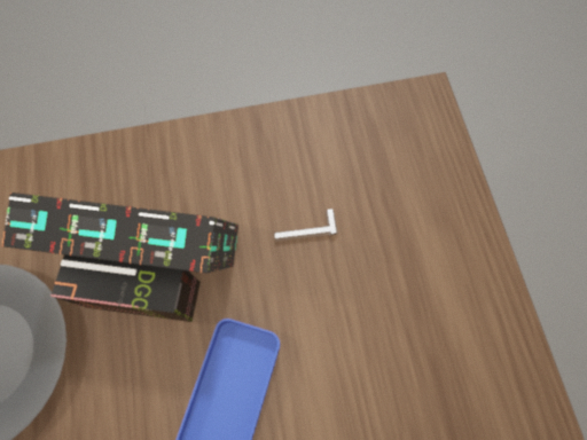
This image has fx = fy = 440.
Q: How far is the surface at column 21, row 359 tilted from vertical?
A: 90 deg
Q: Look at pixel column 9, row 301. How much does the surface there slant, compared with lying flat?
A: 24 deg
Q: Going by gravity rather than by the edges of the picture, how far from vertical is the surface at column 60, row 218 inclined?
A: 74 deg
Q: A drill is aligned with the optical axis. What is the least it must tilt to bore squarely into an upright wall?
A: 70 deg
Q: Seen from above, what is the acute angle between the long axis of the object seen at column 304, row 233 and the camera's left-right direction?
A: 7 deg
